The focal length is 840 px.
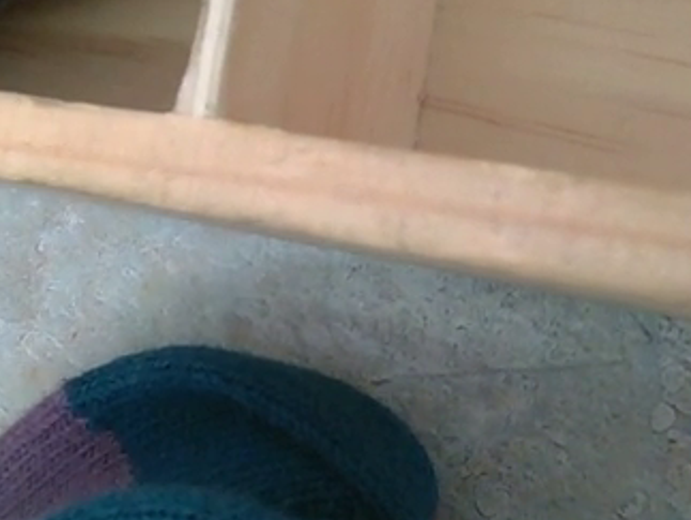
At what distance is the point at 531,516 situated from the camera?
0.315 feet

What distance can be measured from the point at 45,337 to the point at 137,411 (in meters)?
0.03

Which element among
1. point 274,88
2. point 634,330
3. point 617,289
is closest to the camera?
point 617,289

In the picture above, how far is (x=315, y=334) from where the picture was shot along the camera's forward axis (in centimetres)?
10.6

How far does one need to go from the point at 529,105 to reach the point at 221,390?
1.89 inches

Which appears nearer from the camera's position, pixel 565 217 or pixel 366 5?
pixel 565 217

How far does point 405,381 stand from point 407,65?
0.04m

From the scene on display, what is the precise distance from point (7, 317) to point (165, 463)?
3.9cm

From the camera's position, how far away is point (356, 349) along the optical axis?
104 millimetres

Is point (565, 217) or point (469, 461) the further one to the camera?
point (469, 461)

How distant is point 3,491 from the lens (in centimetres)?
11.2

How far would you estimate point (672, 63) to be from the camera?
91mm

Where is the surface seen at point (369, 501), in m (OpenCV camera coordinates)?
(0.003, 0.026, 0.090)

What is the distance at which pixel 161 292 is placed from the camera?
0.11 m

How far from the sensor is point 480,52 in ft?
0.32

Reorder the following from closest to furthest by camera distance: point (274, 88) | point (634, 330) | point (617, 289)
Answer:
point (617, 289) → point (274, 88) → point (634, 330)

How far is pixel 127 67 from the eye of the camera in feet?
0.38

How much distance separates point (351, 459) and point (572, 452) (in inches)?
1.01

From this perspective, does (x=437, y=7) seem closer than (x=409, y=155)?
No

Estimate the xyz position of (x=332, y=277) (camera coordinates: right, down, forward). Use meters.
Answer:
(-0.002, 0.002, 0.106)

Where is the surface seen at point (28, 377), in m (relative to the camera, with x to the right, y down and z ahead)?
(-0.045, 0.017, 0.121)

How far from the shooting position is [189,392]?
0.319 ft
